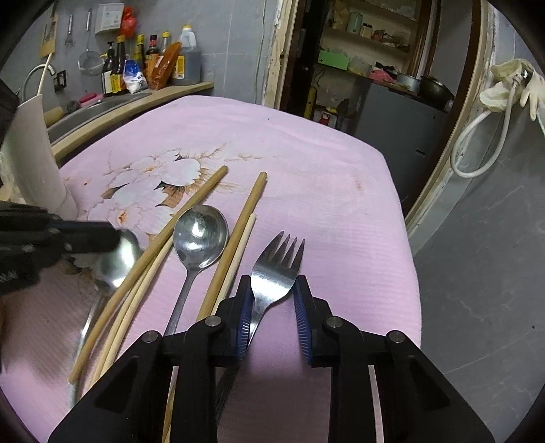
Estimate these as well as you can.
(1) Is pixel 372,228 less than 5 inches from the camera? Answer yes or no.
Solution: No
(2) Please give distance of pixel 301,154 from pixel 413,230. I need it in inches. Digits only.
Solution: 31.5
(3) Looking at this photo, is pixel 255,209 or pixel 265,404 farther from where the picture was taken?
Solution: pixel 255,209
